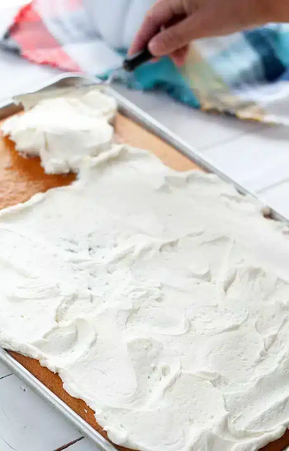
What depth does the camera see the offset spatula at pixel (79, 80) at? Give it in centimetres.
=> 125.1 centimetres.
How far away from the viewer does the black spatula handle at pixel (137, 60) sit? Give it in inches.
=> 48.4 inches.
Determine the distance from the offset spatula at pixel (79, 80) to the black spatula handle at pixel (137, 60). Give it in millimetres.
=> 93 millimetres.
